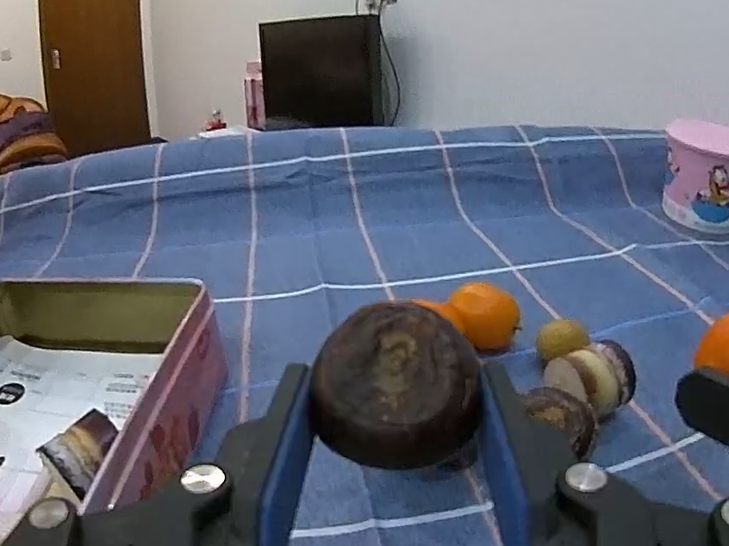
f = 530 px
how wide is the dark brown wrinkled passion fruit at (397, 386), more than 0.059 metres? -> No
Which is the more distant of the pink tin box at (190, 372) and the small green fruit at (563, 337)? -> The small green fruit
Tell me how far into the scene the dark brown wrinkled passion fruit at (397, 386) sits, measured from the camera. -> Approx. 0.104 metres
